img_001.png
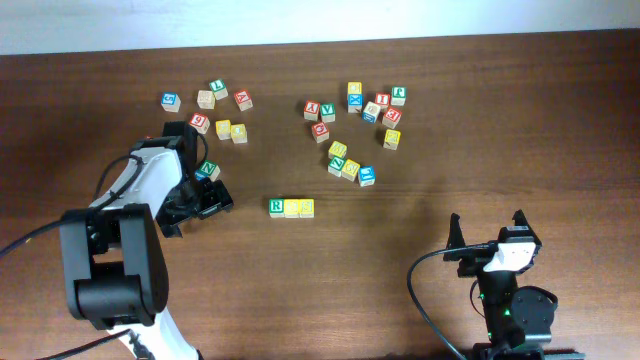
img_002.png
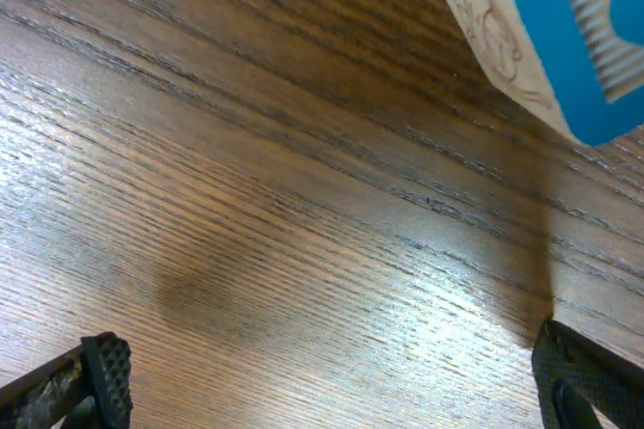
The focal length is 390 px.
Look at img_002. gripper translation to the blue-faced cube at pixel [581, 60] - Right: 2.7 cm, then up: 6.9 cm, then back: 3.0 cm
